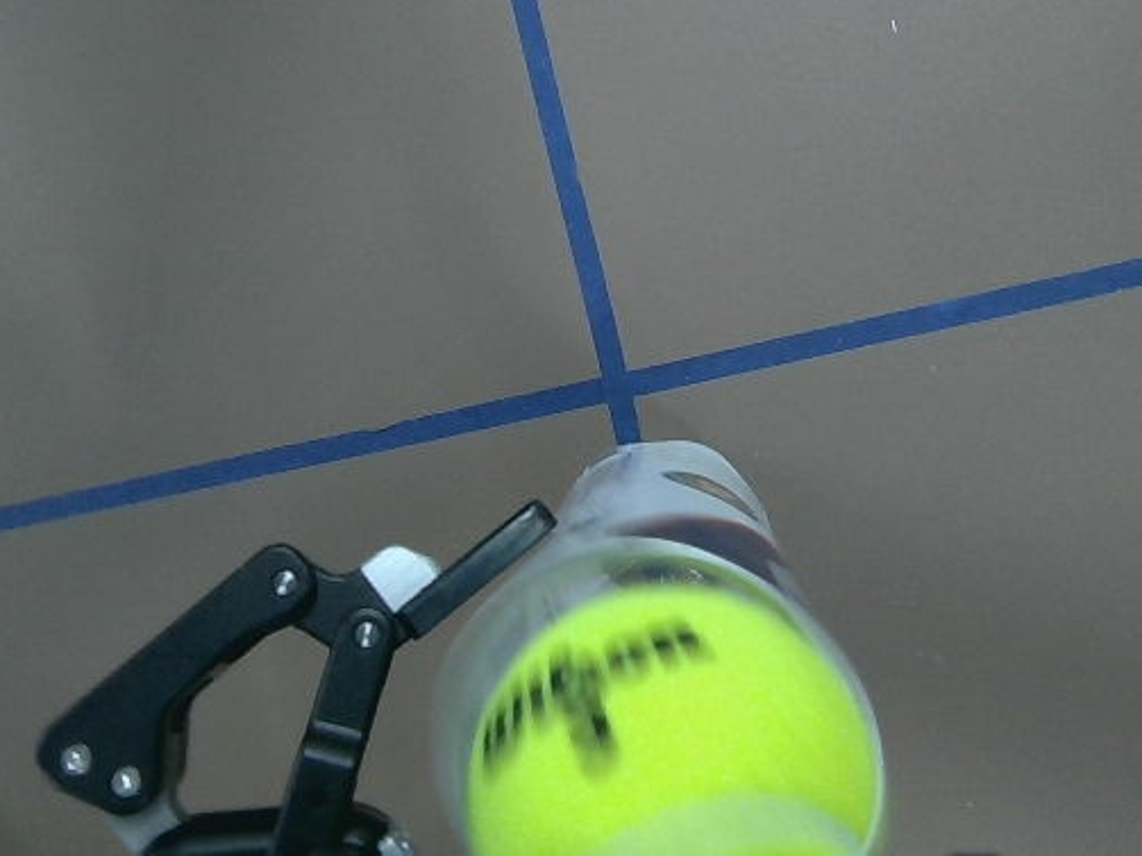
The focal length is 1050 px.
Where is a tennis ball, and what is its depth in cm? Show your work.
Location: (673, 718)
Edges: (484, 719), (870, 719)
Span in the image = 870 − 484 = 386 px
Actual span ≈ 5.4 cm
Depth = focal length × actual span ÷ span in the image = 1050 × 5.4 ÷ 386 = 14.7 cm
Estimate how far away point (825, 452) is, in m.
0.393
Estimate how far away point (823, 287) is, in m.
0.395
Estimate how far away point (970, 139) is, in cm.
38.9
